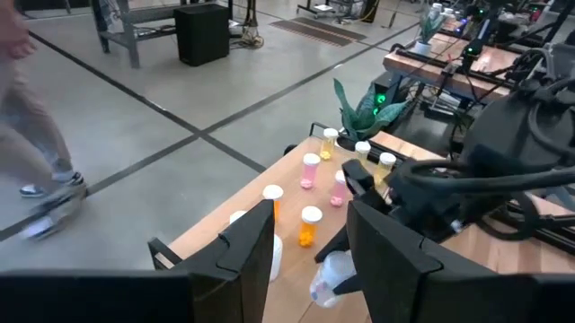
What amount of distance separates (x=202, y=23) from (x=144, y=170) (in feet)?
6.328

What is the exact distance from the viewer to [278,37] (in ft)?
14.667

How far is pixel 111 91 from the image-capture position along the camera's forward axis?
2.672 meters

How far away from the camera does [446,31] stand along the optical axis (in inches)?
77.57

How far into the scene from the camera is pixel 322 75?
3.520 m

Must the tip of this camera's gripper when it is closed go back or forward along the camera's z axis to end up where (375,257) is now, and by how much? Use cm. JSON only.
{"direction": "back", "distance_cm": 2.9}

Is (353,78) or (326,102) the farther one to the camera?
(353,78)

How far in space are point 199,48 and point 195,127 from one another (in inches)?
52.38

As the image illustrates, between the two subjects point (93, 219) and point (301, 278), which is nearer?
point (301, 278)

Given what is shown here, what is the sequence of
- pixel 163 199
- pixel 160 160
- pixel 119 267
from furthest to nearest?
pixel 160 160
pixel 163 199
pixel 119 267

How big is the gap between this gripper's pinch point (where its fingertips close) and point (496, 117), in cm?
19.2

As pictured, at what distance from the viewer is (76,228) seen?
1.522 m

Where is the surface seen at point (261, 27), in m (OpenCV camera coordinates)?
(-0.451, -2.252, 4.775)

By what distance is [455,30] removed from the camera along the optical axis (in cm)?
193.1

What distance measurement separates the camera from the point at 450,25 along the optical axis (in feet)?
6.383

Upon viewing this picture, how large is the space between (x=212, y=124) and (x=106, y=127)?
79.8 cm

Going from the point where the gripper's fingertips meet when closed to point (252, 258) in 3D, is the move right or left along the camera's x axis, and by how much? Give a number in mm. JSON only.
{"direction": "left", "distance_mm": 18}

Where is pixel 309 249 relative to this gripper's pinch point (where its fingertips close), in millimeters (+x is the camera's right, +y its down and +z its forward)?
(19, 104, 308)

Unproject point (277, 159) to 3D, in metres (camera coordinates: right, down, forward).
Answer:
(-0.090, -0.035, 2.179)

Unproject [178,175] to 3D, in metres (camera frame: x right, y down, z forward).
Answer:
(-0.732, 0.076, 1.918)

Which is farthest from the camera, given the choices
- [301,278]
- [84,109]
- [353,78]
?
[353,78]

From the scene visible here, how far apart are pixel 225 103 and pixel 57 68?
5.763 ft

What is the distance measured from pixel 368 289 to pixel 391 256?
0.020 meters

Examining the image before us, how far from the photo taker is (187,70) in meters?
3.195

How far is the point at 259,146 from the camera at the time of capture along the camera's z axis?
228.0cm

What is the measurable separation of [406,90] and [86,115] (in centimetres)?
257.1

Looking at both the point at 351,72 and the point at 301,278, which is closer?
the point at 301,278
